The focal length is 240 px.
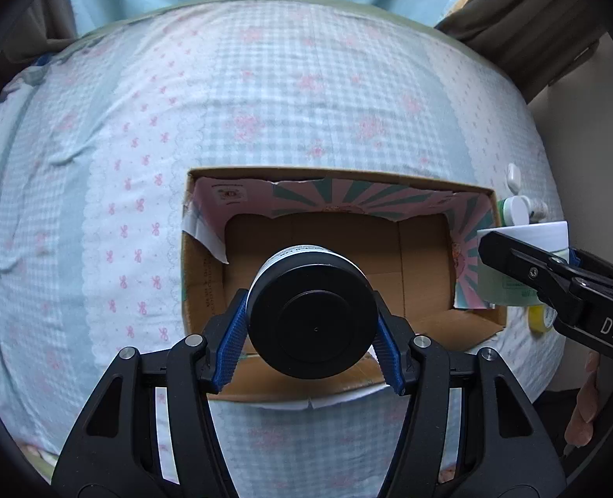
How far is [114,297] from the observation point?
0.712 ft

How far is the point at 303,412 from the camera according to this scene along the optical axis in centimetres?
24.3

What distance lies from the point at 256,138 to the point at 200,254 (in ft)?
0.547

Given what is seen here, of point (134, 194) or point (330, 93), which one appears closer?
point (134, 194)

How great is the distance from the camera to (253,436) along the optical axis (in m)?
0.227

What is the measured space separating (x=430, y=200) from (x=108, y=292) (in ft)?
1.267

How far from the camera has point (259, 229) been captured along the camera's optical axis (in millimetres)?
253

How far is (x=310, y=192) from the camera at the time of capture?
0.672 ft

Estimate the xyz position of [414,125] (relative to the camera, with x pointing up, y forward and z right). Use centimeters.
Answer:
(18.9, 30.9, 16.8)

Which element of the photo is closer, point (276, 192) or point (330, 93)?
point (276, 192)

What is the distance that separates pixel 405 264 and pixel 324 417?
0.720ft

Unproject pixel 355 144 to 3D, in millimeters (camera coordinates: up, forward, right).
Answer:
(135, 288, 64)

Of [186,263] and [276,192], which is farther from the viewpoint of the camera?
[276,192]

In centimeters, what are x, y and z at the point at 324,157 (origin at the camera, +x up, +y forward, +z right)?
(11.2, 27.9, 2.2)

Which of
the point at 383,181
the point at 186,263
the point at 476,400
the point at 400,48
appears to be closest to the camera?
the point at 476,400

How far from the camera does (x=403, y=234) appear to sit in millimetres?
285

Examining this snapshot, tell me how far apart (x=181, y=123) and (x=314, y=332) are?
30.5 centimetres

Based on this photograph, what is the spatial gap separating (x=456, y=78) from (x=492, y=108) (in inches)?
4.67

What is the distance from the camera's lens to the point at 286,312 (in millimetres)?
77

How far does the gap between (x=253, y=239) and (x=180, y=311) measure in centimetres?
11.7

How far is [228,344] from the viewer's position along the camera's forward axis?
0.079m

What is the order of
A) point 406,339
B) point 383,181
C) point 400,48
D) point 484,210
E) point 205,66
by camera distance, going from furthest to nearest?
point 400,48 > point 205,66 > point 484,210 > point 383,181 > point 406,339

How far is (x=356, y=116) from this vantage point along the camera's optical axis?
29.3 cm
